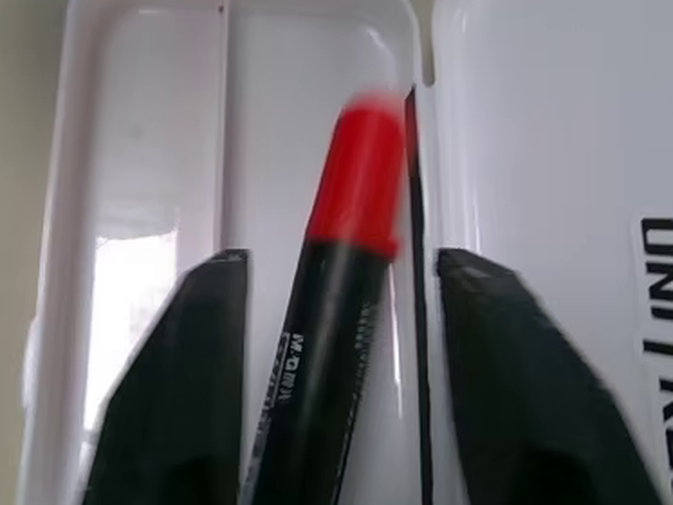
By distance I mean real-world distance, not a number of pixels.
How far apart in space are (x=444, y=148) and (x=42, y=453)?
11.3 cm

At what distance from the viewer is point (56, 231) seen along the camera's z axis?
0.516 ft

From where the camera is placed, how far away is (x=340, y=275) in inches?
5.78

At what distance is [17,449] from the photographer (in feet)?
0.492

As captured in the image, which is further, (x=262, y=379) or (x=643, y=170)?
(x=262, y=379)

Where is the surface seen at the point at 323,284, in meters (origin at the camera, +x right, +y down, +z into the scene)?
(-0.003, 0.006, 0.147)

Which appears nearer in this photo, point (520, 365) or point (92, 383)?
point (520, 365)

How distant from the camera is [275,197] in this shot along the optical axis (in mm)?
170

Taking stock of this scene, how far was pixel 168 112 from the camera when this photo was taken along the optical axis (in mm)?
172

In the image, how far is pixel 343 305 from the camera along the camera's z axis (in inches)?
5.72

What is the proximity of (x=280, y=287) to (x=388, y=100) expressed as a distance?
5.6 centimetres

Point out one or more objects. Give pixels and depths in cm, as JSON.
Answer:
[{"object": "red marker", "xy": [352, 190], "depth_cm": 15.3}]

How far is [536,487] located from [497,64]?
10.6cm

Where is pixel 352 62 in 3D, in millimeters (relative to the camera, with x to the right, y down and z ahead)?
(4, -49, 182)

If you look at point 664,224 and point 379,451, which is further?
point 379,451

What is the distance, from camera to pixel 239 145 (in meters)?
0.172

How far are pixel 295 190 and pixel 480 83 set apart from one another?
5.0 centimetres

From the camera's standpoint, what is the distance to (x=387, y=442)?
6.21 inches
